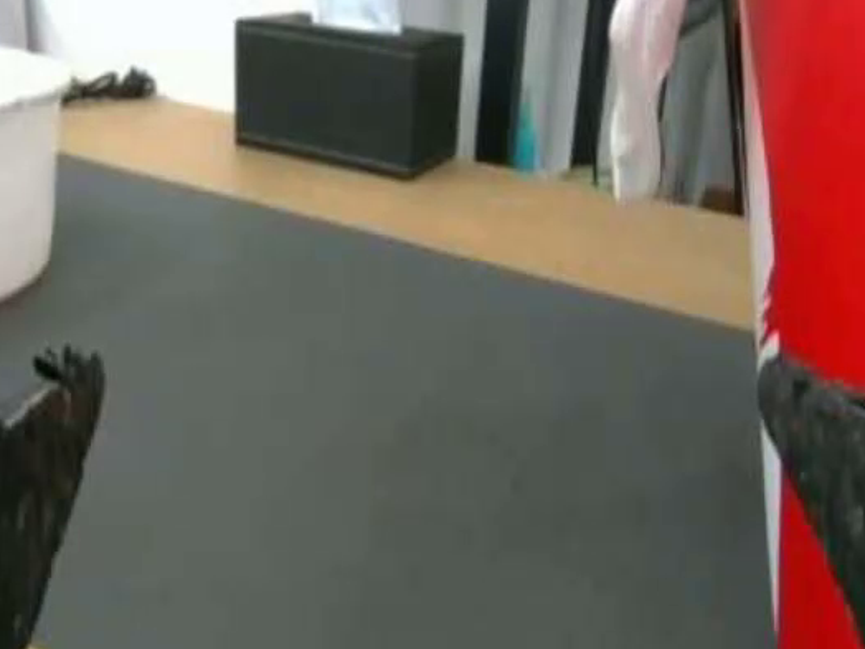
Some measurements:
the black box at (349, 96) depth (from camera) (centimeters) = 76.0
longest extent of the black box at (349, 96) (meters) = 0.225
